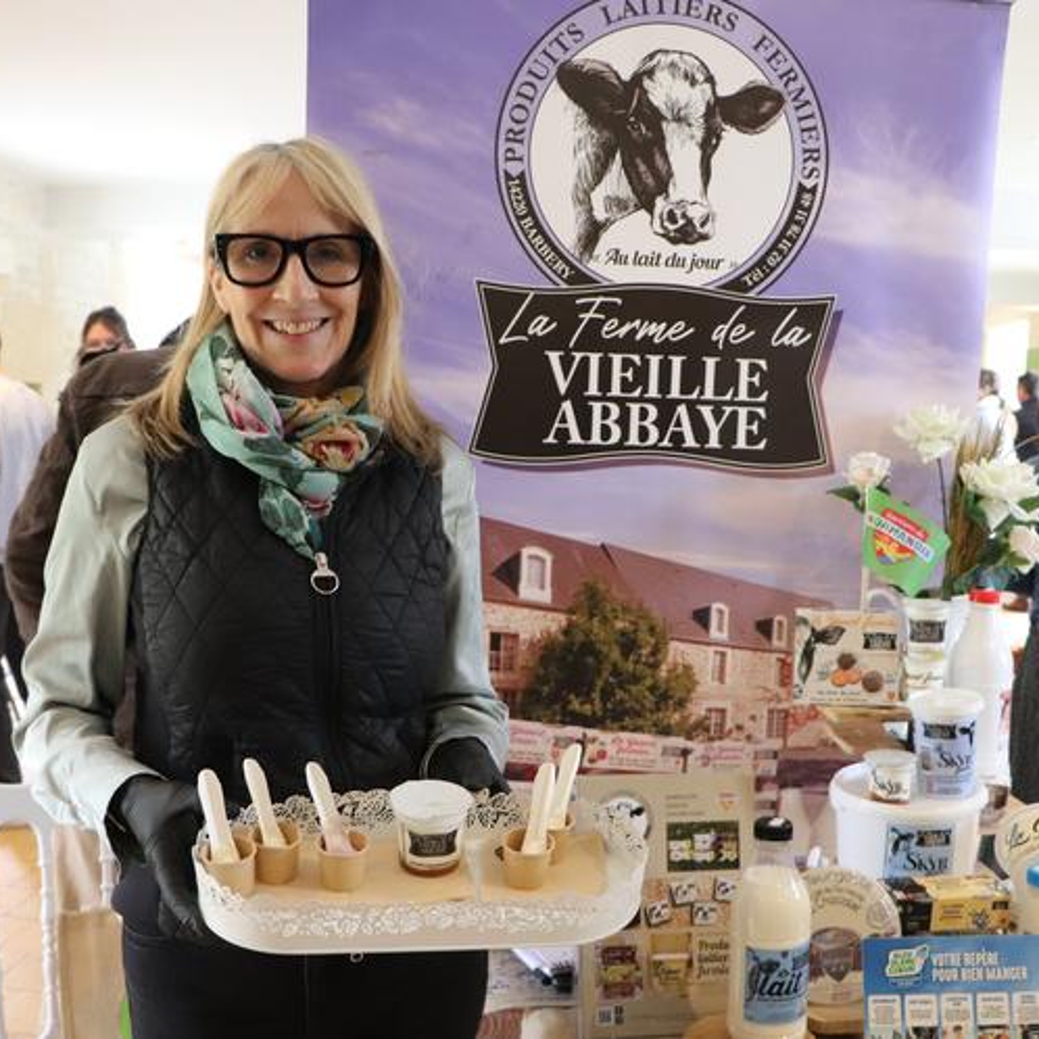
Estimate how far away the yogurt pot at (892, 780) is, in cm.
164.9
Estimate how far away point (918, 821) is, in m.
1.64
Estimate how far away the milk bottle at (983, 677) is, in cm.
189.3
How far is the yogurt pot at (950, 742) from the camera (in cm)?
166.6
